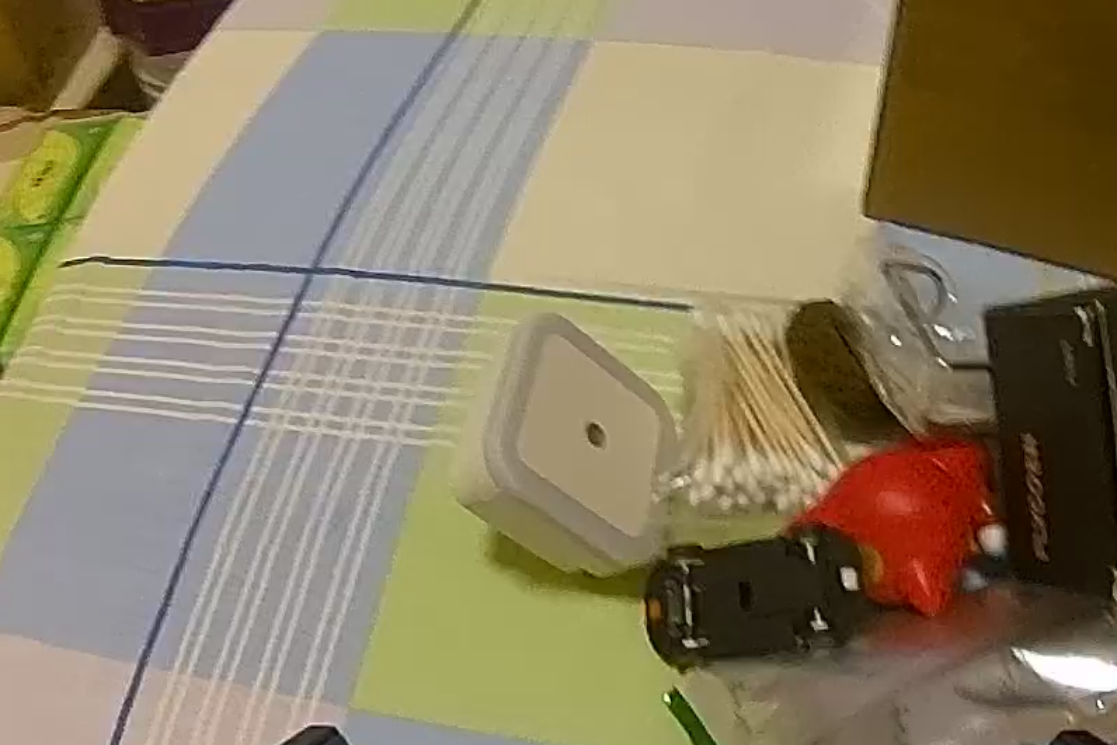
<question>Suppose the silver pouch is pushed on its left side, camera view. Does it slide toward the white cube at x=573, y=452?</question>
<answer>no</answer>
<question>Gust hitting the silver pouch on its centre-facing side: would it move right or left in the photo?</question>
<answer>right</answer>
